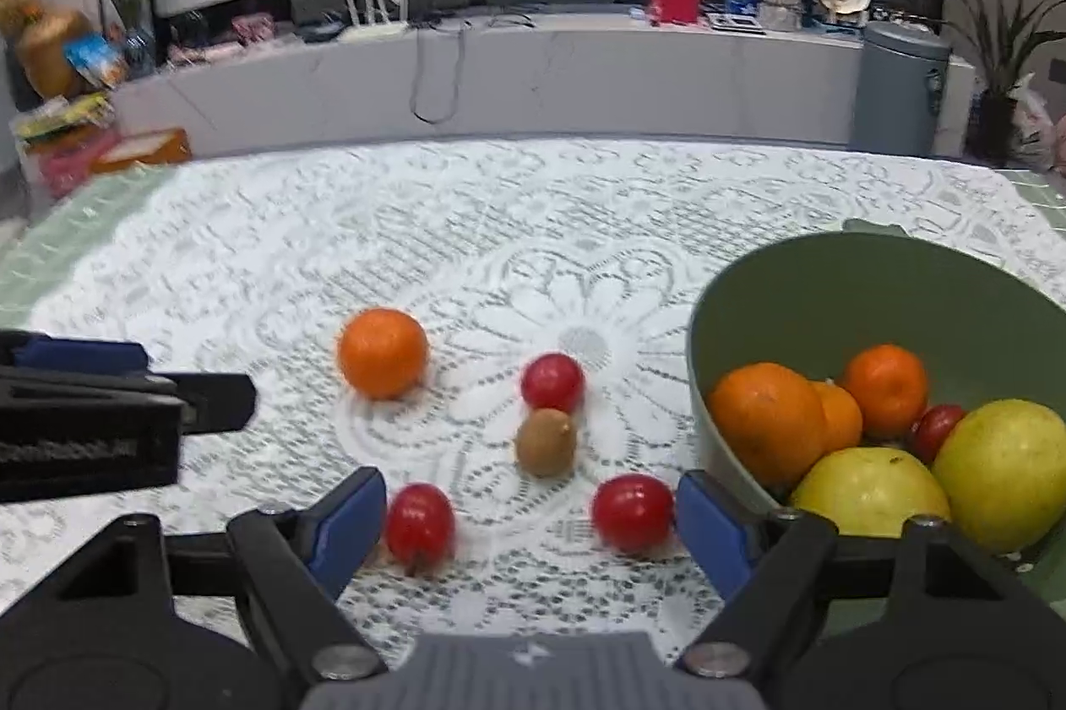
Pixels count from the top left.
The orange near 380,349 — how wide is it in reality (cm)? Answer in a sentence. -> Edge to edge, the orange near 380,349 spans 4.5 centimetres.
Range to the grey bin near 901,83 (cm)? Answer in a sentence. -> The estimated depth of the grey bin near 901,83 from the camera is 130.5 centimetres.
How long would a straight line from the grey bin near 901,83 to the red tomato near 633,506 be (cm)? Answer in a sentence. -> The estimated distance from the red tomato near 633,506 to the grey bin near 901,83 is 155.2 centimetres.
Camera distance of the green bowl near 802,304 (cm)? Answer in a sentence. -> Measured from the camera, the green bowl near 802,304 is 27.5 centimetres away.
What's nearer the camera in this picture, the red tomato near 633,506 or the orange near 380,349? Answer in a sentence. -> Looking at the red tomato near 633,506 and the orange near 380,349, the camera sits closer to the red tomato.
